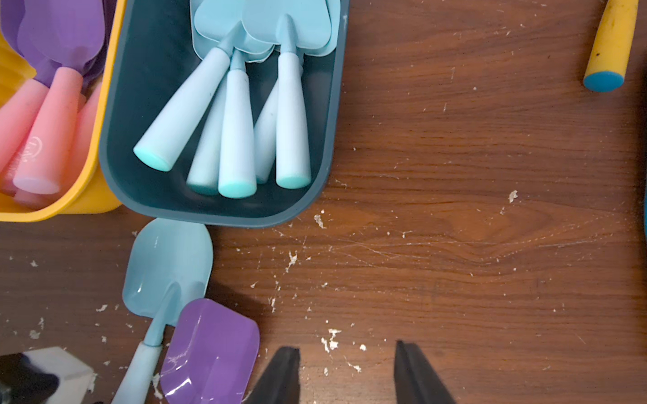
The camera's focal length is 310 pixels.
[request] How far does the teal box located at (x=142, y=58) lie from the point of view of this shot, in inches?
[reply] 9.1 in
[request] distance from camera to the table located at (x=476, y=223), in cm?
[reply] 25.0 cm
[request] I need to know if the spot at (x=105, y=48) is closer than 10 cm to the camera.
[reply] no
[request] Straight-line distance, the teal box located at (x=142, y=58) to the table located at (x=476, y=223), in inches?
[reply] 11.4 in
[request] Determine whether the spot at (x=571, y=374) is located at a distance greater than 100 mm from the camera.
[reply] yes
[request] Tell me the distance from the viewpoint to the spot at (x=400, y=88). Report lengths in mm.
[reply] 271 mm
